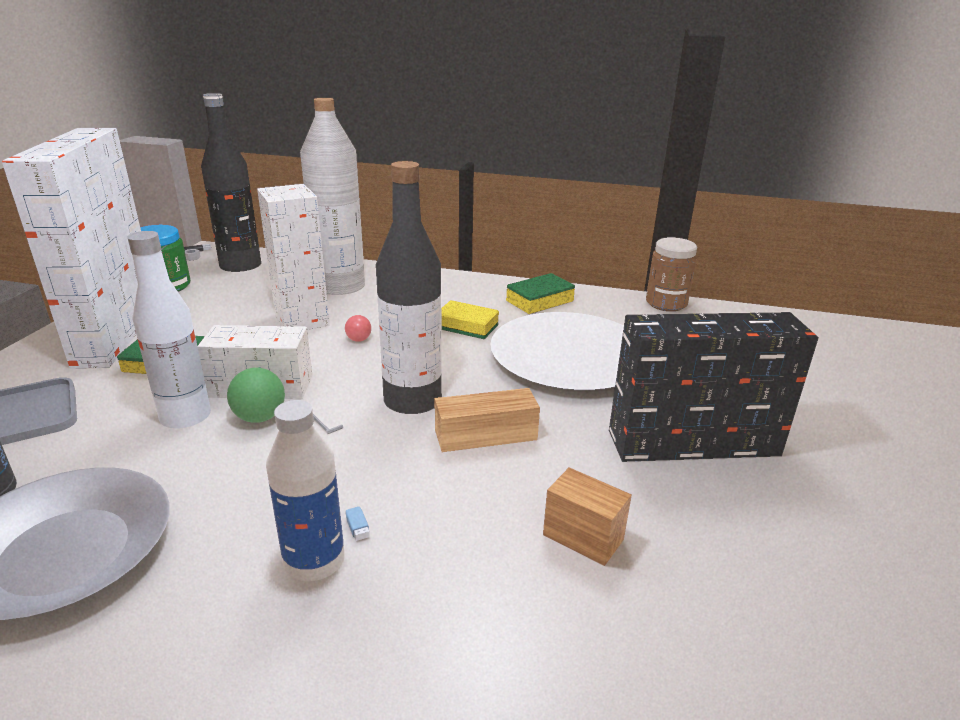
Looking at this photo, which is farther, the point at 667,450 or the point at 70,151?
the point at 70,151

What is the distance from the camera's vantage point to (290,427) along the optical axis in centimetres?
53.3

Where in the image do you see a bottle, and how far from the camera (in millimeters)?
(409, 302), 760 millimeters

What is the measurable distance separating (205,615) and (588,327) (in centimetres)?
67.3

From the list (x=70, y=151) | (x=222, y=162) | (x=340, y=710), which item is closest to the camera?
(x=340, y=710)

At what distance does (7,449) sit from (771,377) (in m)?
0.86

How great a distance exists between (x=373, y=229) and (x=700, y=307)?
3285mm

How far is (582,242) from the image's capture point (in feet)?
13.26

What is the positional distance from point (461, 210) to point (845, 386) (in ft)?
7.64

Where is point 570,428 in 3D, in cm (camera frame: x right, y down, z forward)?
(11.1, 8.4, 81.7)

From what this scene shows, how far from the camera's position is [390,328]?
0.78m

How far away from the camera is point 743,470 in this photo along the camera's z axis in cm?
75.4

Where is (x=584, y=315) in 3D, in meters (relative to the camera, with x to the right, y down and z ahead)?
(0.166, -0.071, 1.054)

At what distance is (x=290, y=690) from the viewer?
0.51 m

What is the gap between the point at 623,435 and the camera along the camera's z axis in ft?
2.47

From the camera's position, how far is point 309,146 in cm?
103.6

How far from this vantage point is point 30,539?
24.91 inches

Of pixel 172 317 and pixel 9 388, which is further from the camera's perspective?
pixel 9 388
